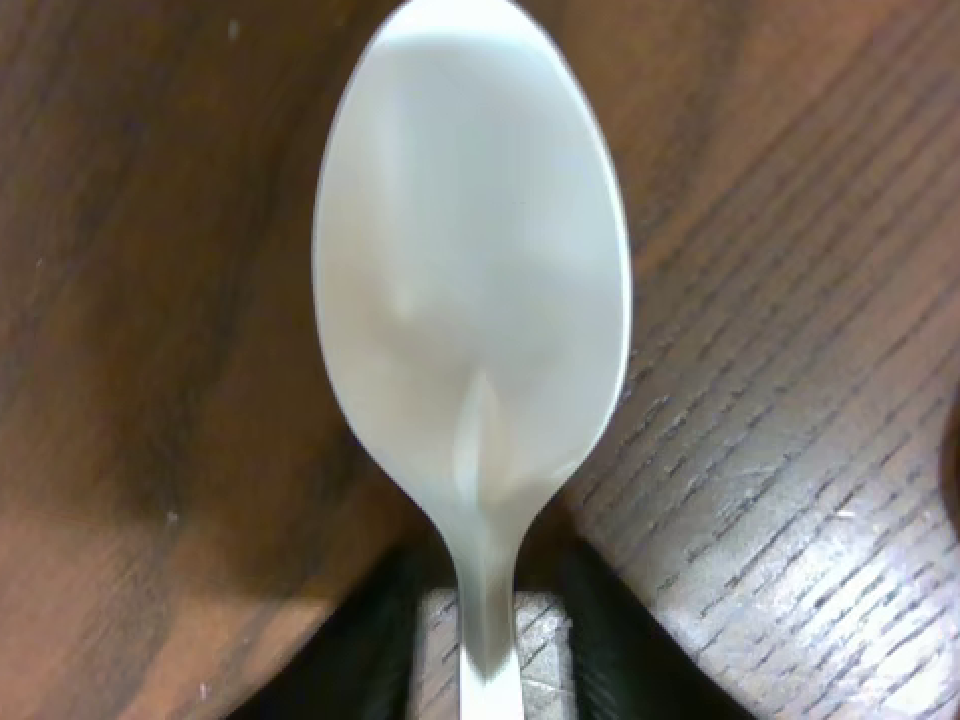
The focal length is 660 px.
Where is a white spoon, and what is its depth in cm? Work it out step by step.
Location: (470, 249)
Endpoints: (325, 356), (626, 356)
Size in pixels = 626 - 325 = 301 px
Actual size ≈ 3.9 cm
Depth = focal length · actual size / size in pixels = 660 · 3.9 / 301 = 8.6 cm
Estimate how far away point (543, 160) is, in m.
0.079
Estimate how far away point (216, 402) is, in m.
0.095
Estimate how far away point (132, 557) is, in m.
0.102
